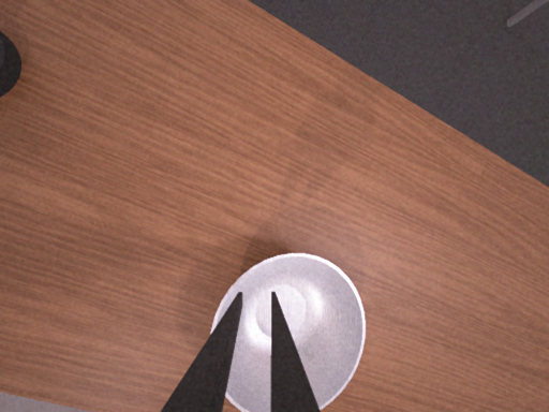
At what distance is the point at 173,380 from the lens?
232 mm

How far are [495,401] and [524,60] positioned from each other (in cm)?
215.1

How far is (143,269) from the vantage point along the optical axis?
232mm

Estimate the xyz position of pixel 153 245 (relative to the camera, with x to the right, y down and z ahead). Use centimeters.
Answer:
(-14.0, 4.5, 23.6)

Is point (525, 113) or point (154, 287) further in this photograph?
point (525, 113)

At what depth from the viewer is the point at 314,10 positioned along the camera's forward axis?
3.490 feet

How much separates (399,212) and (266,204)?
0.672 feet

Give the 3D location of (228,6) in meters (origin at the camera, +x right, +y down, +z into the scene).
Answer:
(-0.061, -0.264, 0.271)

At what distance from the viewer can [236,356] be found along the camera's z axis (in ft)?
0.734

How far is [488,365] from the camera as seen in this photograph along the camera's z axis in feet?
1.077

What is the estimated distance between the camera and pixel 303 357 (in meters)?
0.249

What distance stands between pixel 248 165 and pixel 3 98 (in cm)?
26.2

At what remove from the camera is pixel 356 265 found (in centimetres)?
28.9

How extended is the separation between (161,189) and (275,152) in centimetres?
14.7

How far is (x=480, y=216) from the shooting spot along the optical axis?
1.124 feet

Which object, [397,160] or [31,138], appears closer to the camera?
[31,138]

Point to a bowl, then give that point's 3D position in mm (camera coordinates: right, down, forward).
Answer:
(312, 323), at (49, 152, 264)

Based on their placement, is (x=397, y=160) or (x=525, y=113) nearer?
(x=397, y=160)
